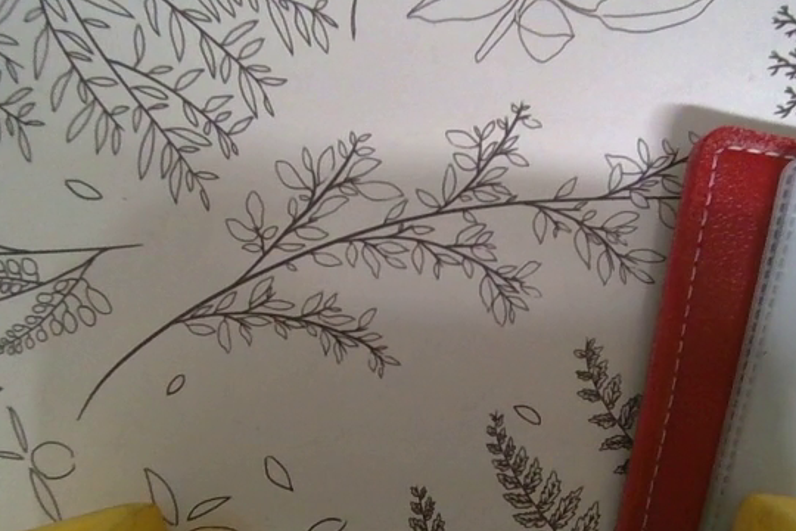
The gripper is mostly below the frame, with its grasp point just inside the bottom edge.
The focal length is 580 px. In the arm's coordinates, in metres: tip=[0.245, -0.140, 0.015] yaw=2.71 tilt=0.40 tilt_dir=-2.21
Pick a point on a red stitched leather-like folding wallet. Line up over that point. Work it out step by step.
Red stitched leather-like folding wallet: at (734, 167)
Where the gripper would land: (448, 515)
Gap right in the picture: about 0.046 m
Gap up in the picture: about 0.056 m
Picture right, in the arm's axes = (cos(yaw), sin(yaw)) = (cos(2.71), sin(2.71)) = (-0.908, 0.418)
Picture up, in the arm's axes = (-sin(yaw), cos(yaw)) = (-0.418, -0.908)
Move = gap right * picture right + gap up * picture up = 0.046 * (-0.908, 0.418) + 0.056 * (-0.418, -0.908) = (-0.065, -0.032) m
Goal = tip + move = (0.245, -0.140) + (-0.065, -0.032) = (0.180, -0.172) m
Distance to move = sqrt((-0.065)^2 + (-0.032)^2) = 0.072 m
Lined up already (within 0.02 m)? 0.072 >= 0.02, so no
